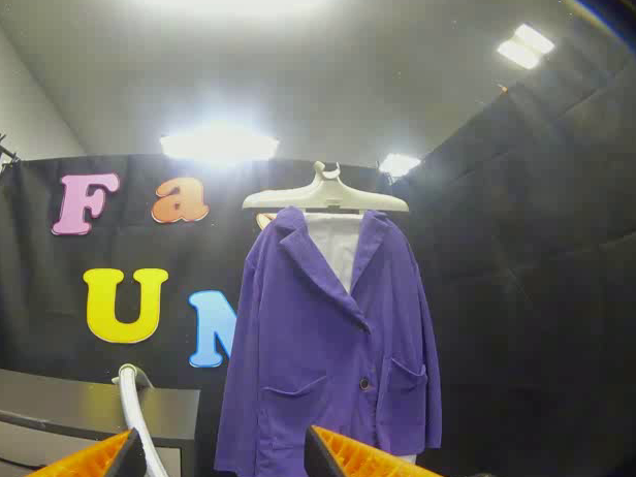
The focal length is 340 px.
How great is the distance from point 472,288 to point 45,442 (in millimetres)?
1270

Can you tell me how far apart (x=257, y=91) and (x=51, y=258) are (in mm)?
2465

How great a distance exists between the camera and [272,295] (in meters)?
0.623

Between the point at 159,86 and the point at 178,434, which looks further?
the point at 159,86

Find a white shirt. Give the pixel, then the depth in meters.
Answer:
(335, 246), 0.722 meters

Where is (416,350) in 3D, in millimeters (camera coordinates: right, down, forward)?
(202, 234, 607)

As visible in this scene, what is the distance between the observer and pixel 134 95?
2406 millimetres

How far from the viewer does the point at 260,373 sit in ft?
1.846

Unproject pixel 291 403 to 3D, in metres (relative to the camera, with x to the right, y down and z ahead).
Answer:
(-0.033, 0.340, 0.548)

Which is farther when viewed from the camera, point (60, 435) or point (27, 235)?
point (27, 235)

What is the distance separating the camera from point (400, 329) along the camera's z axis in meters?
0.628

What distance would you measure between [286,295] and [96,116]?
3.029 metres

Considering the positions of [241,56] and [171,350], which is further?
[241,56]

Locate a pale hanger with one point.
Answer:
(324, 195)

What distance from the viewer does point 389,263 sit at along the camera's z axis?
2.308 ft

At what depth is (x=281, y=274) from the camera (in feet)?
2.117

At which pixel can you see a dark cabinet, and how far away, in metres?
(45,421), 0.267 metres

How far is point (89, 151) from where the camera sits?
294.0cm

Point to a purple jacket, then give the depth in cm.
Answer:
(326, 349), 60.1 cm

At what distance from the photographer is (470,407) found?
933mm

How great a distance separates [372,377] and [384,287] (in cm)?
20.3
